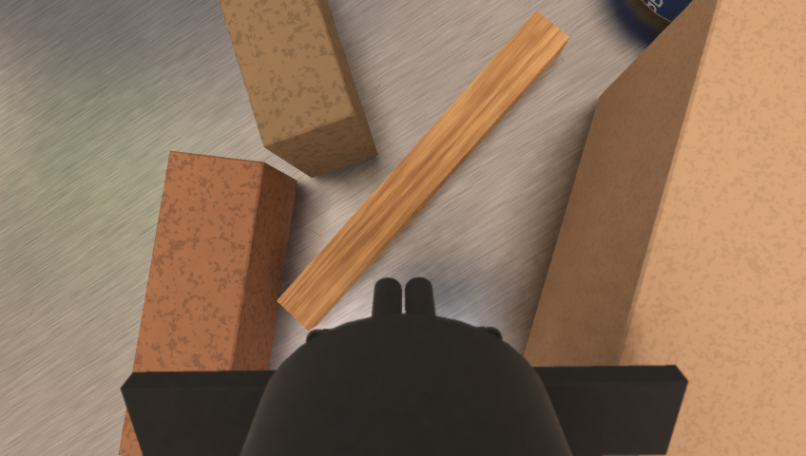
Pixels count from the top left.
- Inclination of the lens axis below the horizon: 84 deg
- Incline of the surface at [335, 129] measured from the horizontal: 90 deg
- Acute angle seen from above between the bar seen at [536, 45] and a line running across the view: 48 deg
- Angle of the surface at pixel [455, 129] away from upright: 90 deg
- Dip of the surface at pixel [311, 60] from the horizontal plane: 0 deg
